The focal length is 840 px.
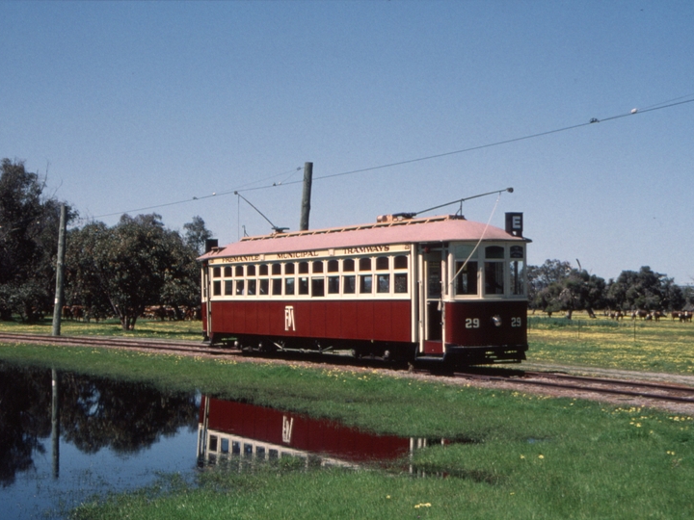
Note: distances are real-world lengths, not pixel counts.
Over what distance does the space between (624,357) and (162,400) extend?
56.3ft

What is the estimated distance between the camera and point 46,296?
59.2 m

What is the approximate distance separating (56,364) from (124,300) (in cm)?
2048

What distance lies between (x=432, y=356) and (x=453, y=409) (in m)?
5.55

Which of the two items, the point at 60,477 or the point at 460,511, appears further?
the point at 60,477

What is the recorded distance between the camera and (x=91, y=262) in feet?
141

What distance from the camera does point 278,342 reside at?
81.8 feet

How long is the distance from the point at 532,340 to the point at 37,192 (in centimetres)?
4519

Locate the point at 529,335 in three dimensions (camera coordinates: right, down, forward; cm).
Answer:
(975, 404, 4451)

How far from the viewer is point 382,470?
9.45 meters

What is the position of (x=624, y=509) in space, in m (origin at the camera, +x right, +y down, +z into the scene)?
(2.47, 2.23, 7.42)

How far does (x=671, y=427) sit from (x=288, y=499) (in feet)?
20.2

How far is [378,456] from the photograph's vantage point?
10230 mm

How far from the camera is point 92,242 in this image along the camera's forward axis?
142 feet

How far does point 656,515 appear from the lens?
719cm

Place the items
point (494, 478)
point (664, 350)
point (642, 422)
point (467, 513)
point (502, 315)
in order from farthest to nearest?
1. point (664, 350)
2. point (502, 315)
3. point (642, 422)
4. point (494, 478)
5. point (467, 513)

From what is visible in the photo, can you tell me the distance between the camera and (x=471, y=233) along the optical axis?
748 inches

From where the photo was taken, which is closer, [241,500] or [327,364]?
[241,500]

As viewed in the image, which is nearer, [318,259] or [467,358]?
[467,358]

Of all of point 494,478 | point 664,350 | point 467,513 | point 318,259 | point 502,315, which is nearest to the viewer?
point 467,513

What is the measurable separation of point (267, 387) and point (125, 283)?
27583 mm

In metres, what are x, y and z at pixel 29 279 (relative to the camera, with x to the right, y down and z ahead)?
(-23.70, 1.47, 62.70)

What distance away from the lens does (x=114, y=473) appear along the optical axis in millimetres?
9909
